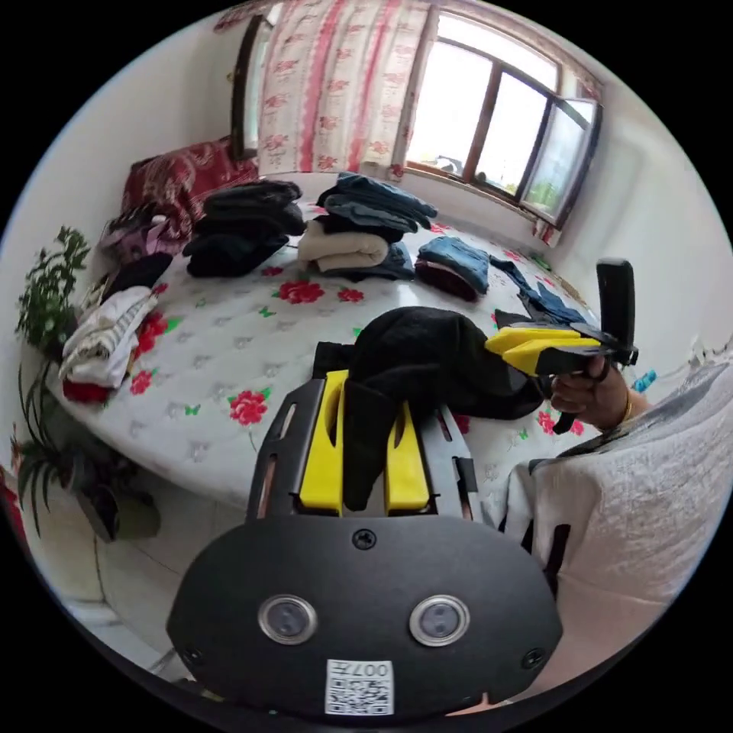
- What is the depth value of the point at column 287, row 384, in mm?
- 379 millimetres
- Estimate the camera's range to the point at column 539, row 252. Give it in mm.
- 1473 millimetres
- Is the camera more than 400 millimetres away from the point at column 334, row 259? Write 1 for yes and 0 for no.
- 1
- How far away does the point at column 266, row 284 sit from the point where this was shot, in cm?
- 55.6 centimetres
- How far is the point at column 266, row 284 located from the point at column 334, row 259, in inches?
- 8.3 inches
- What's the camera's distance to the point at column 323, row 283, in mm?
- 591 millimetres
